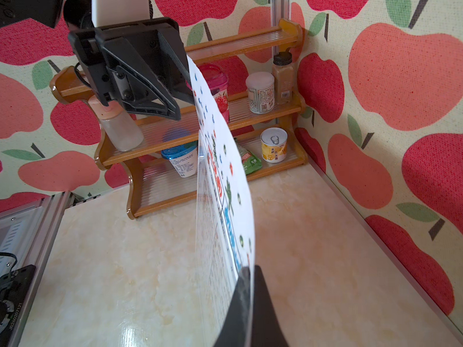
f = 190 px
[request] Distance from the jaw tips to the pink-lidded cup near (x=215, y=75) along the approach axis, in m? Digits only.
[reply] 0.378
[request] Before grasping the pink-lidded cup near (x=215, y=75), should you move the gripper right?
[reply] No.
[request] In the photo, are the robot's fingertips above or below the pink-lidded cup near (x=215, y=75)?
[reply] Below.
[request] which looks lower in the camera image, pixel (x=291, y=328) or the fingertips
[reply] Pixel (x=291, y=328).
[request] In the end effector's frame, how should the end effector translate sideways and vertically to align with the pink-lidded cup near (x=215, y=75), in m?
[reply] 0.073 to the left, 0.068 up
